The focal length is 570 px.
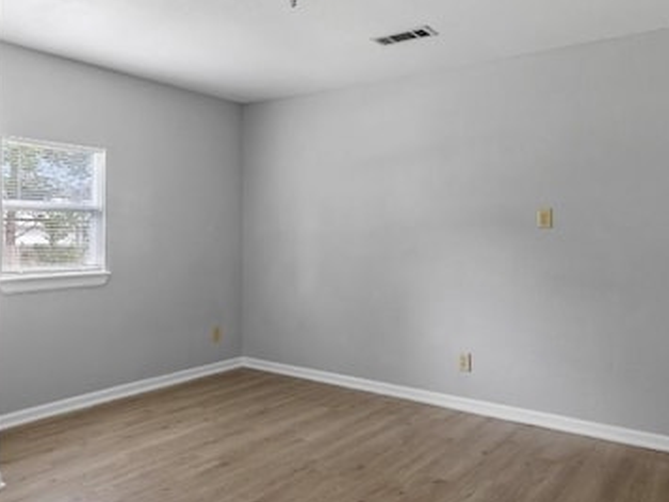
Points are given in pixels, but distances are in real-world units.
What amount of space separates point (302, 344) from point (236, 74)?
8.04ft

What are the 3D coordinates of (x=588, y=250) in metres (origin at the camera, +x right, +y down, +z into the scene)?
(1.62, -0.01, 4.09)

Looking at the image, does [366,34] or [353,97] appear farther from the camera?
[353,97]

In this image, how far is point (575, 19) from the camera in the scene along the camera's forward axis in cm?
365

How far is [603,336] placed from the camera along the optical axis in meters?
4.04

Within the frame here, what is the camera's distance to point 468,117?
177 inches

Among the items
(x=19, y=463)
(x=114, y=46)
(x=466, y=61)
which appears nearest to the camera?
(x=19, y=463)

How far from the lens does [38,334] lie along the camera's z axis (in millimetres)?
3693

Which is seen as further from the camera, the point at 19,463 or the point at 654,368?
the point at 654,368

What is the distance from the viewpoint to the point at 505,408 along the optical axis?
434 centimetres

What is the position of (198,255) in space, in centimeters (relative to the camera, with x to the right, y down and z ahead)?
(-126, 4, 509)

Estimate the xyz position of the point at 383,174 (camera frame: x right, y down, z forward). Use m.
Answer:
(0.37, -0.63, 4.86)

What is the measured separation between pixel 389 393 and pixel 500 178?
1.89 metres

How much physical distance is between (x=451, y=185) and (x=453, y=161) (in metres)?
0.19

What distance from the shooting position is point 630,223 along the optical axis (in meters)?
3.97

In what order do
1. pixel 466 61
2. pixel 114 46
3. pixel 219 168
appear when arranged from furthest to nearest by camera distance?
pixel 219 168, pixel 466 61, pixel 114 46

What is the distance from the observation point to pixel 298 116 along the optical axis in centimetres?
525

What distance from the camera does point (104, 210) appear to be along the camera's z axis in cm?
420

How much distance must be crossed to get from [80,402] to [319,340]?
2133 millimetres

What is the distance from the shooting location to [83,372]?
4.02 m

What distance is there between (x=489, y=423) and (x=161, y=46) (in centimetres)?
345

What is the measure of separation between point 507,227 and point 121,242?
2.91 metres

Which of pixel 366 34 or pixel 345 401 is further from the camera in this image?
pixel 345 401
